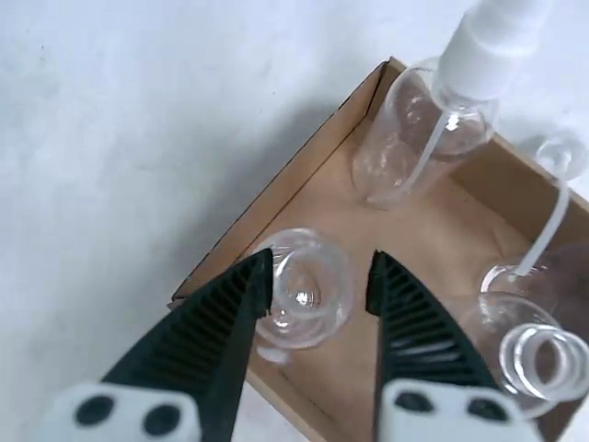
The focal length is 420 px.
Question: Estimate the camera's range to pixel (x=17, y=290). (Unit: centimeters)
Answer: About 23.2 cm.

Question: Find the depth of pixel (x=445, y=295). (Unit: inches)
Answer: About 9.1 in.

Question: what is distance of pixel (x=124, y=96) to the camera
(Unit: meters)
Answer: About 0.266 m.

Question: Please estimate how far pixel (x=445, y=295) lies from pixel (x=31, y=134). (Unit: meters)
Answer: About 0.264 m.

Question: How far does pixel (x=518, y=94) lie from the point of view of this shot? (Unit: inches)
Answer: About 10.5 in.

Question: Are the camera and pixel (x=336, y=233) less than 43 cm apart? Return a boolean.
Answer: True

